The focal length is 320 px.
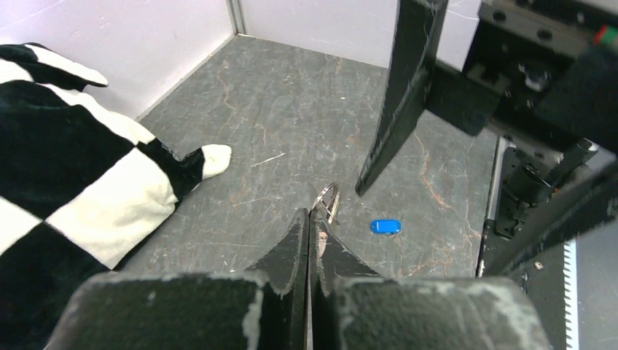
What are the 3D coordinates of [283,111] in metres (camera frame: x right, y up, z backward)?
(-0.067, 0.140, -0.682)

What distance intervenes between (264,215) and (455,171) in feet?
1.152

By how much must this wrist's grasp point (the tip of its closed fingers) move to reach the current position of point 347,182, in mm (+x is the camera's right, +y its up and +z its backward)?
(63, 7, -415)

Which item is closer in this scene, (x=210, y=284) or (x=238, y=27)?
(x=210, y=284)

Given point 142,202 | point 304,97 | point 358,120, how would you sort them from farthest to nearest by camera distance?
1. point 304,97
2. point 358,120
3. point 142,202

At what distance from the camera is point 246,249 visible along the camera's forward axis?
49.1 centimetres

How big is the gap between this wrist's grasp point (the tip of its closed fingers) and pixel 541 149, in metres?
0.141

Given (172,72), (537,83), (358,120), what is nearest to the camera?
(537,83)

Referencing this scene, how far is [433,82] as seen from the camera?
0.627 feet

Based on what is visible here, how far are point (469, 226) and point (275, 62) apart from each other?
582 mm

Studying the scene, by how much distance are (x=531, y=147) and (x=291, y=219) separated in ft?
1.268

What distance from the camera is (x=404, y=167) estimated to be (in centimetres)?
58.2

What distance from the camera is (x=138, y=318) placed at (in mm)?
31

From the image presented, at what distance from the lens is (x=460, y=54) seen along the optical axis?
0.700 meters

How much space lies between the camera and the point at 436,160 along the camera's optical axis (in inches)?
23.28

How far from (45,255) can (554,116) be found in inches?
19.08

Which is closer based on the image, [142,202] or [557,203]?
[557,203]

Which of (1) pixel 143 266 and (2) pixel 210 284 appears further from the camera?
(1) pixel 143 266

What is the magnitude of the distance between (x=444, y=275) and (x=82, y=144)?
0.527m

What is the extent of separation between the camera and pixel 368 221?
0.515 m

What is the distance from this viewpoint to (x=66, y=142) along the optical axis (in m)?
0.392

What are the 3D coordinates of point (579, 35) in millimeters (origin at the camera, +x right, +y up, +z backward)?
(105, 56, -124)

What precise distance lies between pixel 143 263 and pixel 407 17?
1.635 ft

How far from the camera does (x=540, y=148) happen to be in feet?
0.590

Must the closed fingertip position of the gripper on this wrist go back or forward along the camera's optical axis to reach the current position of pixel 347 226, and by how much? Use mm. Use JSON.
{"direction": "forward", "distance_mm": 362}

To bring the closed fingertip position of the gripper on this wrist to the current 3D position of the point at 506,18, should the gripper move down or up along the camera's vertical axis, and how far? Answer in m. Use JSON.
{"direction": "up", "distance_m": 0.087}

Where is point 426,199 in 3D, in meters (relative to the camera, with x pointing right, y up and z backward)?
(0.193, -0.040, -0.539)
